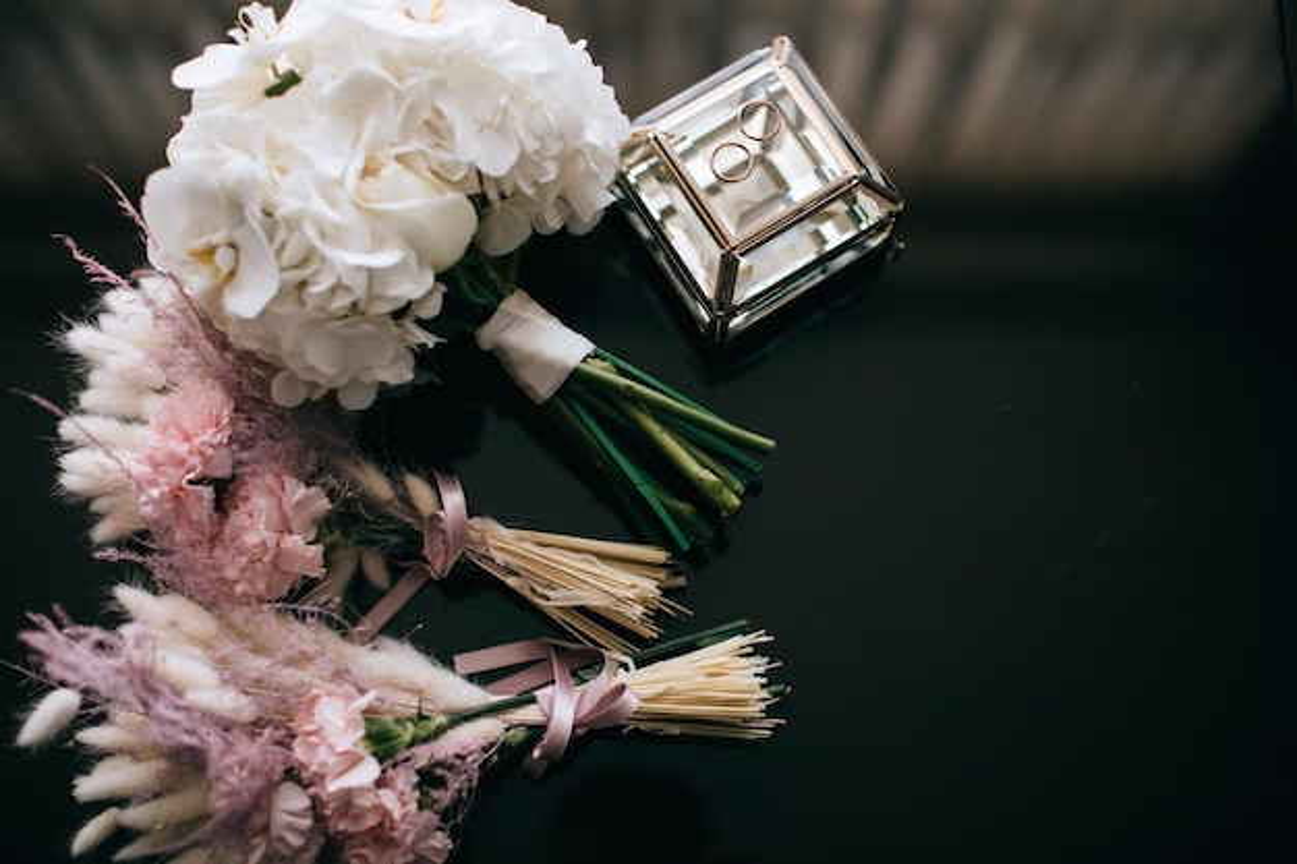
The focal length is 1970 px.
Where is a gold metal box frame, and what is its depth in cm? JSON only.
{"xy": [753, 189], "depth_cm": 86.0}
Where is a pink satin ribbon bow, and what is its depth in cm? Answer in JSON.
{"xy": [556, 693], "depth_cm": 80.5}
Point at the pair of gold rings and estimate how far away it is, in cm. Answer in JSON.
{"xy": [753, 129], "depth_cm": 87.1}
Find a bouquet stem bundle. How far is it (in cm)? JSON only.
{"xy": [514, 558], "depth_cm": 83.5}
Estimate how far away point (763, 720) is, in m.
0.836
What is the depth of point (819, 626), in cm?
85.4
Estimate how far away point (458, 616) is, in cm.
84.7
